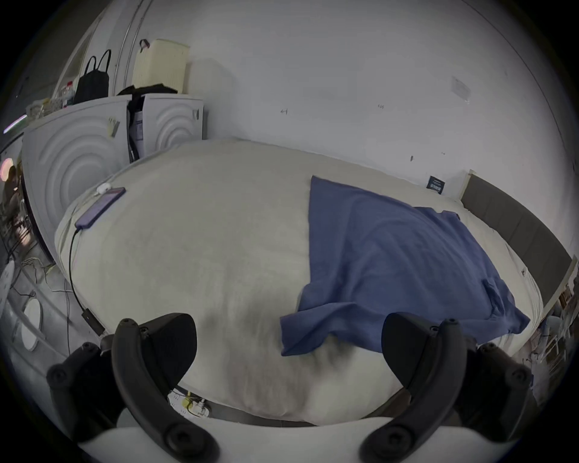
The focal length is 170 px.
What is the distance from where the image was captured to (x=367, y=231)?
0.887 ft

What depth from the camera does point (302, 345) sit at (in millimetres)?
134

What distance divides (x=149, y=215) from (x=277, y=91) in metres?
1.184

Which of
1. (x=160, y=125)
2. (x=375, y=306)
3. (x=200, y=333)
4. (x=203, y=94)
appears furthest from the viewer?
(x=203, y=94)

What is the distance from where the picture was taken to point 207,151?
0.656 metres

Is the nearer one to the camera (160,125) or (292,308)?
(292,308)

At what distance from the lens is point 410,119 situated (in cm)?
84.0

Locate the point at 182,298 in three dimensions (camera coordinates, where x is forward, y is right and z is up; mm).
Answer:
(153, -115, -71)

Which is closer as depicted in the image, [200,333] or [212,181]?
[200,333]

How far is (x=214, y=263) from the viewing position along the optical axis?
0.647ft

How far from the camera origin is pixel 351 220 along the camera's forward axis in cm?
29.6

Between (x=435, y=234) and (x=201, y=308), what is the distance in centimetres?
43.0

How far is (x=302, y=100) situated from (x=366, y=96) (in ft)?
1.443

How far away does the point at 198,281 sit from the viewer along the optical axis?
6.82 inches

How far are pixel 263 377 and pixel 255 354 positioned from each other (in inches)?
0.88

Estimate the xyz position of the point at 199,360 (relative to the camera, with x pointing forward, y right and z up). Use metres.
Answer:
(0.108, -0.079, -0.113)

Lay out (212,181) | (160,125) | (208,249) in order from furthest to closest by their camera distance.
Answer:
(160,125) > (212,181) > (208,249)

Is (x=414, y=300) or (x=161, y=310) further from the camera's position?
(x=414, y=300)

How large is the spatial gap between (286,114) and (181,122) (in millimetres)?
713

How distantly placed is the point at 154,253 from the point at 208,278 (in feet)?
0.318

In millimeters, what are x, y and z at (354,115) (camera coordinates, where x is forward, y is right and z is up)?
(935, 440, 789)

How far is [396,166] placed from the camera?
1050mm

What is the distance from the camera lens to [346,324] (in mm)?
149
